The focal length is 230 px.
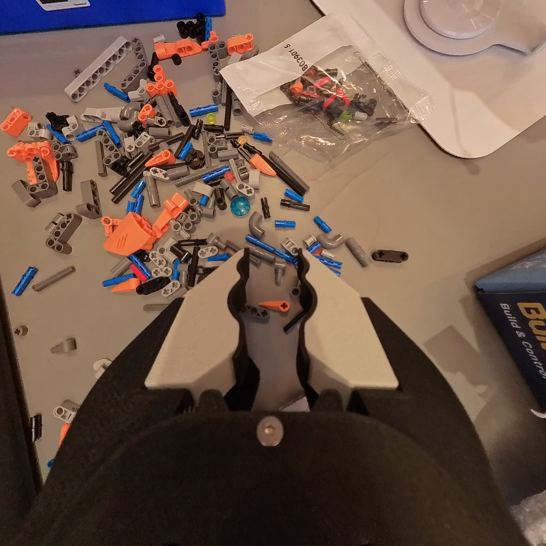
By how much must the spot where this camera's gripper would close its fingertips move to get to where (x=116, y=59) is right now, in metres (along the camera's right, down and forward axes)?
(-0.138, -0.172, 0.049)

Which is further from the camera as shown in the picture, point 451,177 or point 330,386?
point 451,177

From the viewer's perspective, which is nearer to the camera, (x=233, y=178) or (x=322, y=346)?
(x=322, y=346)

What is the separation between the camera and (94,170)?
0.627 ft

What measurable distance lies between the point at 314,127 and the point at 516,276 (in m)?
0.176

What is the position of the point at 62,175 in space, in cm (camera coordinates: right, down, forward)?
(-17.0, -7.9, 18.5)

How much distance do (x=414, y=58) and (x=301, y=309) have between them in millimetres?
228

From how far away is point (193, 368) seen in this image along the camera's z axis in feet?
0.217

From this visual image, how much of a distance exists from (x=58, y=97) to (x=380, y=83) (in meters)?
0.276

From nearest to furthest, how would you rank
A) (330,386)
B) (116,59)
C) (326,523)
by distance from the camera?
(326,523)
(330,386)
(116,59)

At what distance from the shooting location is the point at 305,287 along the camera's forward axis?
0.103m

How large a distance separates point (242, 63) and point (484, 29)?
0.195 meters

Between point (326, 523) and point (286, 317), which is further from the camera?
point (286, 317)

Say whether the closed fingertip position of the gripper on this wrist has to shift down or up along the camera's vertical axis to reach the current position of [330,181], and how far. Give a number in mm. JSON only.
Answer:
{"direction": "up", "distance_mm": 59}

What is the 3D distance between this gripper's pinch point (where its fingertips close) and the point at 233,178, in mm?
77

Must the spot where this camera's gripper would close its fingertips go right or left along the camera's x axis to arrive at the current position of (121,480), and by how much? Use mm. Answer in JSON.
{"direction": "left", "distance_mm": 29}

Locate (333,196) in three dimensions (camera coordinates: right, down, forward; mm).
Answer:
(49, -61, 182)

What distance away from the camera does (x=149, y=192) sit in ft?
0.591

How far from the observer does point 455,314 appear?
0.168m

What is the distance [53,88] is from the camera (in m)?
0.201

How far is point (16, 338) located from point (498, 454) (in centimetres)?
35.7

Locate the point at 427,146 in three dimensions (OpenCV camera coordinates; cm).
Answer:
(12.5, -10.2, 18.5)

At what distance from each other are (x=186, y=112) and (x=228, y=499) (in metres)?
0.244

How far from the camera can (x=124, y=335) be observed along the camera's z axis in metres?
0.173

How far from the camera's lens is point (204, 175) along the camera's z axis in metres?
0.182

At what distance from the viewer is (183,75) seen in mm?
200

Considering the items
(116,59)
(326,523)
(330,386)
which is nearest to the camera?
(326,523)
